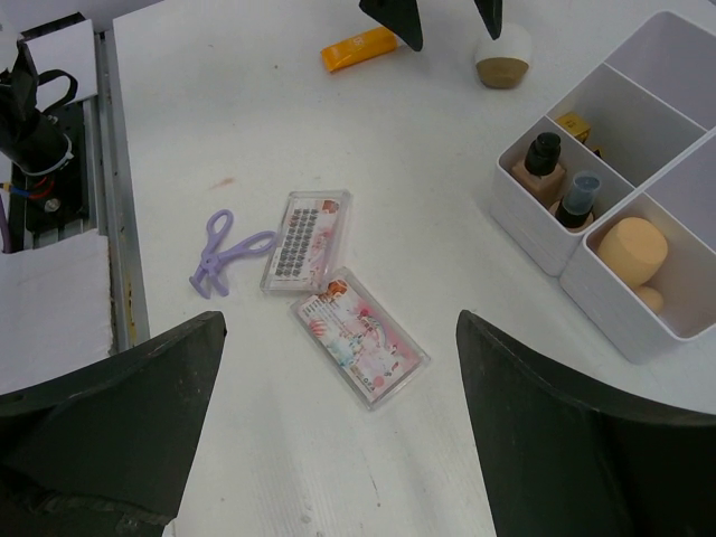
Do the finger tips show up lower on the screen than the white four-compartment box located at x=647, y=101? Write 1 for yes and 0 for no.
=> 1.
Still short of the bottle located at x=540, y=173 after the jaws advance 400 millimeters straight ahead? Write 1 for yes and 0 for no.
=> 0
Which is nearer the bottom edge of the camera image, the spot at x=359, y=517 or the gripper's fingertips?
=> The spot at x=359, y=517 is nearer the bottom of the camera image than the gripper's fingertips.
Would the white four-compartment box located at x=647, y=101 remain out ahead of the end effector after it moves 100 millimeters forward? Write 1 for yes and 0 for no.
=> 1
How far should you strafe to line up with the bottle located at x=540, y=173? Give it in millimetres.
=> It's 147 millimeters to the right.
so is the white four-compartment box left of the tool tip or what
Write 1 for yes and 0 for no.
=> 0
